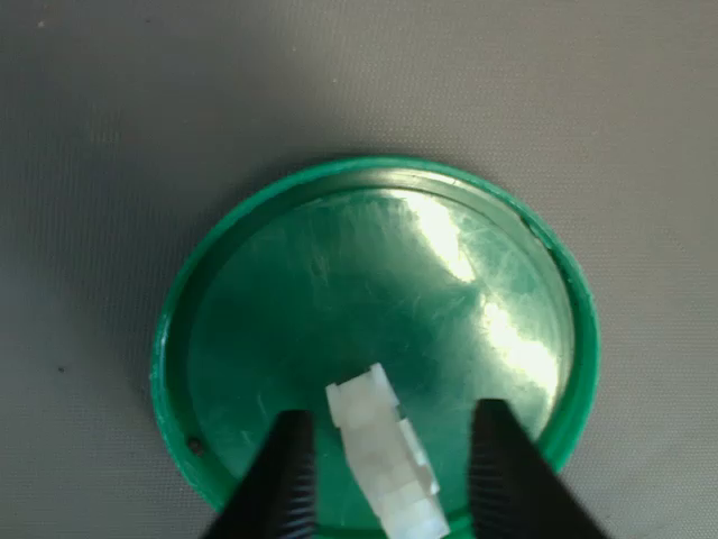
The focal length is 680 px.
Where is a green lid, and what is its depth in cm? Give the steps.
Position in the image: (397, 263)
Opposite edges: (154, 355), (597, 338)
Apparent span = √((597 - 154)² + (355 - 338)²) = 443 px
Actual span ≈ 8.6 cm
Distance from the camera = focal length × actual span / apparent span = 680 × 8.6 / 443 = 13.2 cm
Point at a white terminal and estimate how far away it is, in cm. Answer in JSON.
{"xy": [362, 399], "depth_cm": 13.1}
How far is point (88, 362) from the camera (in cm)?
13.2
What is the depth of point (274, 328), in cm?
13.1
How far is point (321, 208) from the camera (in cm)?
12.3
